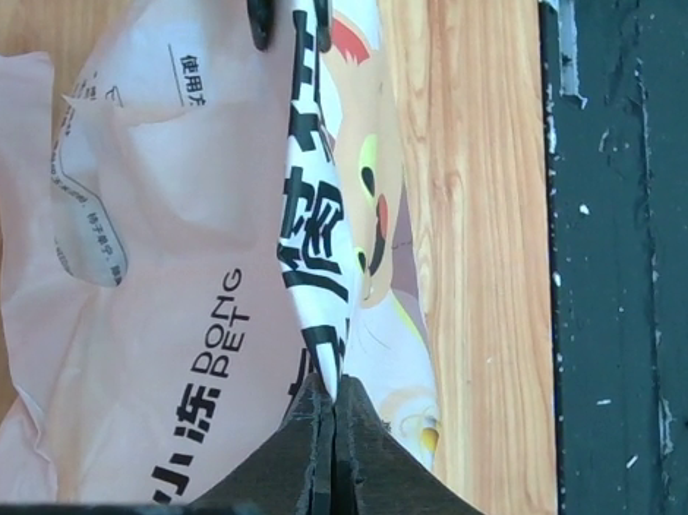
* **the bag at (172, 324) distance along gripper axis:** 1.0 in
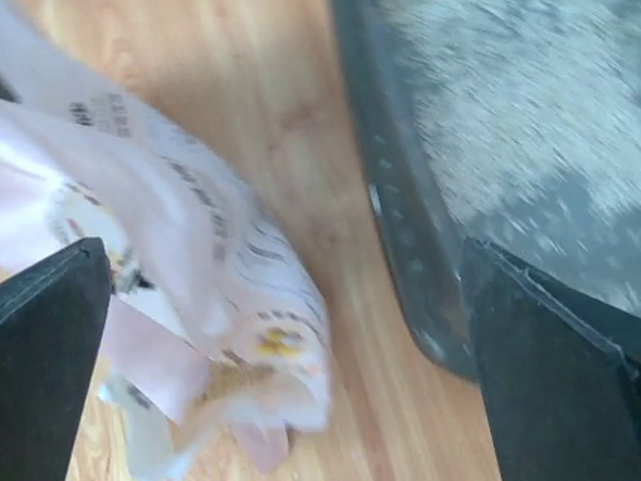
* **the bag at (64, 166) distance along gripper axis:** 1.3 in
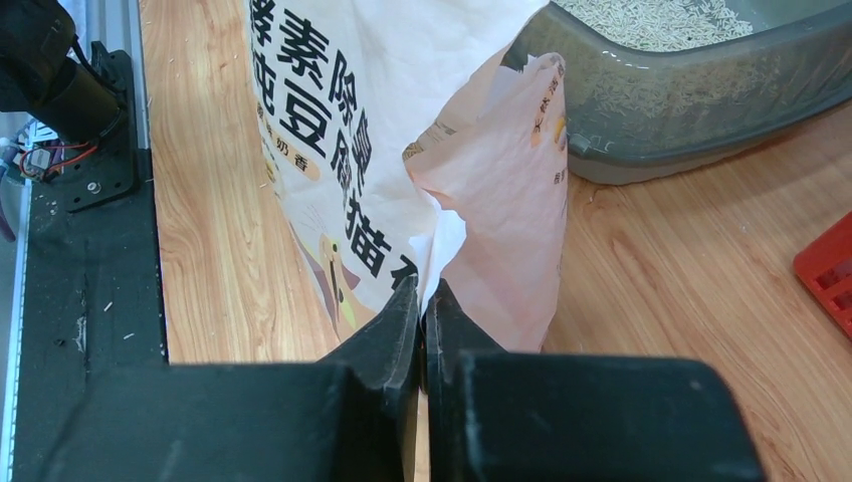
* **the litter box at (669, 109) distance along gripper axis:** 5.6 in
